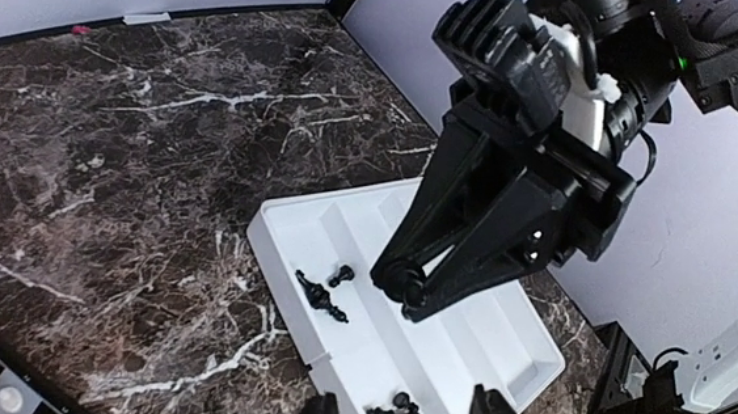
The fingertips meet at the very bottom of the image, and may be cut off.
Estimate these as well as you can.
To reach the white tray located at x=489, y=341, the hand has to go right.
The approach-axis offset between the TCP and the white tray is eleven inches.
